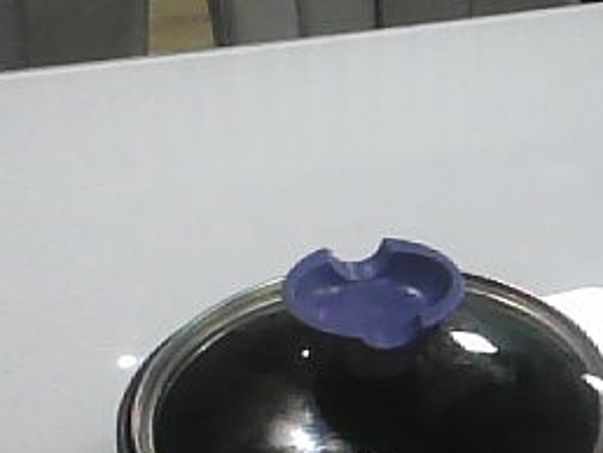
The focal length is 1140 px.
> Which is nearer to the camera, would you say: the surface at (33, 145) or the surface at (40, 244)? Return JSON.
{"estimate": "surface at (40, 244)"}
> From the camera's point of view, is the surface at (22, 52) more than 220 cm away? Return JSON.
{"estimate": false}
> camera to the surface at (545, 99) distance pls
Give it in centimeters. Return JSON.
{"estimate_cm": 84.4}
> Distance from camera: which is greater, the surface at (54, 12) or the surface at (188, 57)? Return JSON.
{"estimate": "surface at (54, 12)"}
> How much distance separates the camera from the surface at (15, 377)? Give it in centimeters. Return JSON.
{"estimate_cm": 56.0}
